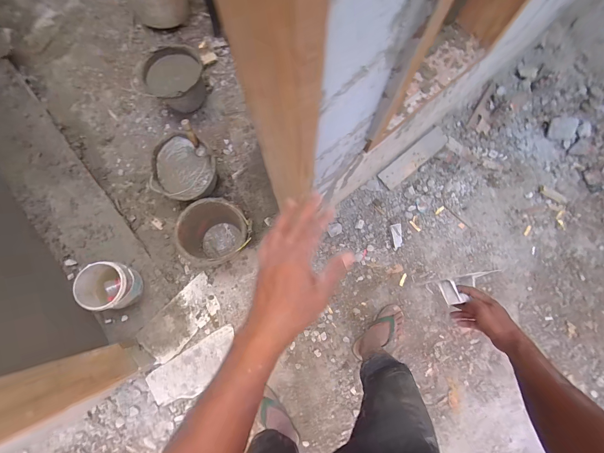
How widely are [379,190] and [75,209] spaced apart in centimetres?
136.2

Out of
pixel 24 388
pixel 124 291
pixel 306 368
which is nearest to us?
pixel 24 388

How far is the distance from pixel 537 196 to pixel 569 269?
1.123 ft

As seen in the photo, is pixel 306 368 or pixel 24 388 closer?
pixel 24 388

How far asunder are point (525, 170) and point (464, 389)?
0.993 metres

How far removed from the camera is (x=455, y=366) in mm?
1222

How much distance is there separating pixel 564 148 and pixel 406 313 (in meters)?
1.057

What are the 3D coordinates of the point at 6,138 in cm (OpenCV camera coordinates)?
(-136.9, -40.7, 138.3)

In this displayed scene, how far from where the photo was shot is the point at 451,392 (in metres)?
1.192

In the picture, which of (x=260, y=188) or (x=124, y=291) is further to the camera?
(x=260, y=188)

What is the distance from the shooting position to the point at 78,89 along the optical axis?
1579mm

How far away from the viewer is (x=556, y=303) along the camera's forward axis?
1253 mm

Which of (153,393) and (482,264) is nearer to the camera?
(153,393)

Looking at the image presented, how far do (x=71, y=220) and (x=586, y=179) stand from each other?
91.53 inches

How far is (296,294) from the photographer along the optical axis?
320 millimetres

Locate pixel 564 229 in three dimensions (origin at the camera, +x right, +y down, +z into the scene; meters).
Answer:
(1.171, 0.014, 1.330)

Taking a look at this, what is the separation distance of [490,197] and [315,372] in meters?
1.085

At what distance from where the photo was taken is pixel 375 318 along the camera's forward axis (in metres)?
1.250

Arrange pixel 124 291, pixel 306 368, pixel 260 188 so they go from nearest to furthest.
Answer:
pixel 124 291 < pixel 306 368 < pixel 260 188

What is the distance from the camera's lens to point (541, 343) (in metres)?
1.250

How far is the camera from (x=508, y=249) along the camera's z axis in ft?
4.239

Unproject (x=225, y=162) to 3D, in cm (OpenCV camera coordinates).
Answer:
(-37.3, -31.3, 145.8)

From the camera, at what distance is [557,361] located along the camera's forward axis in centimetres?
123.9
